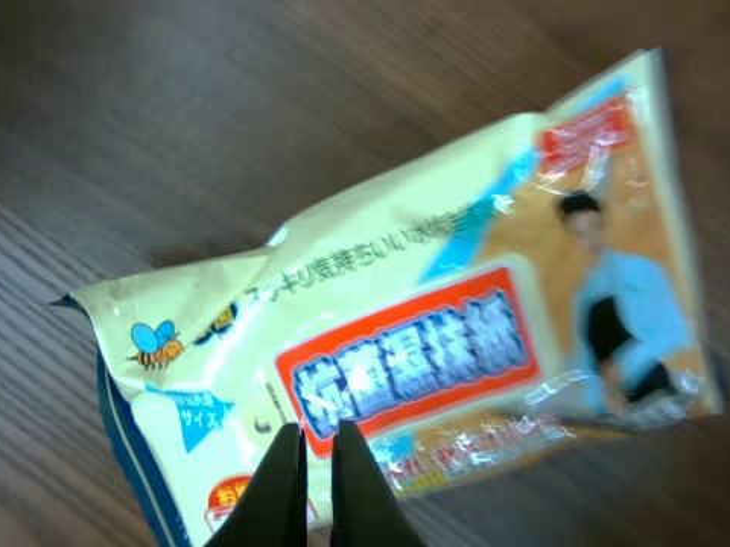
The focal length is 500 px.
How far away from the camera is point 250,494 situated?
65 millimetres

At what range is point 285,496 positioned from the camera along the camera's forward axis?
0.067 m

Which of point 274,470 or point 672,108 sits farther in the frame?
point 672,108

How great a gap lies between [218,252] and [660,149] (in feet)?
0.557

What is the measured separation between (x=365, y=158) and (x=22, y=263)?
14.5 cm

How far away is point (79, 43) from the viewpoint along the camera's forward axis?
173mm

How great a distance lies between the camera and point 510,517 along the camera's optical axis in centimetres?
22.0

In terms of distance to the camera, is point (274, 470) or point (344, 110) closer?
point (274, 470)

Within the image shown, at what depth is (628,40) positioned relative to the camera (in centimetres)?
18.1

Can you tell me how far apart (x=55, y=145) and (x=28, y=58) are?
0.107ft

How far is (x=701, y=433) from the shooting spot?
0.214 meters

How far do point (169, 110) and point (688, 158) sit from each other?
7.60 inches

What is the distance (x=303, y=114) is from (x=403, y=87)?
38mm

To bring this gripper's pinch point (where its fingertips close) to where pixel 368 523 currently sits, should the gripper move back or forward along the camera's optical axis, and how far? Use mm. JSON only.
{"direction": "back", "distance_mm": 34}

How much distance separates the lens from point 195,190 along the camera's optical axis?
0.610 feet

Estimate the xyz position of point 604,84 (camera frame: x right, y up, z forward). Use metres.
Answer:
(0.085, 0.068, 0.183)

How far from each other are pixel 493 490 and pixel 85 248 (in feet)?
0.651

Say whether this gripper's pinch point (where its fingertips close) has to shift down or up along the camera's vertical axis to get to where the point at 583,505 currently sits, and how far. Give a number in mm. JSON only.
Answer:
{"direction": "down", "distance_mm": 66}

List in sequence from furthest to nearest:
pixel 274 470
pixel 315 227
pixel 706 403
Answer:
pixel 706 403 > pixel 315 227 > pixel 274 470

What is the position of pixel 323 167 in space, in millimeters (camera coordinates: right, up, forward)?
(-16, 40, 186)

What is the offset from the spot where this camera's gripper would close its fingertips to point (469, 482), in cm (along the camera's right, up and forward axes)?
(5.3, -5.6, 12.0)

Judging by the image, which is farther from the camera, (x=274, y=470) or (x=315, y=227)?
(x=315, y=227)

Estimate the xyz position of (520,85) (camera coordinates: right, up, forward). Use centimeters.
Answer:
(5.6, 6.8, 18.3)

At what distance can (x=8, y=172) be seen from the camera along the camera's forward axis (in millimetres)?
182

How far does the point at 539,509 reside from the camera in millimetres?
220

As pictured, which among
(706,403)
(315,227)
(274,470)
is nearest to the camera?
(274,470)

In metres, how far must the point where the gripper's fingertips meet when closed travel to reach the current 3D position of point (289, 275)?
0.084
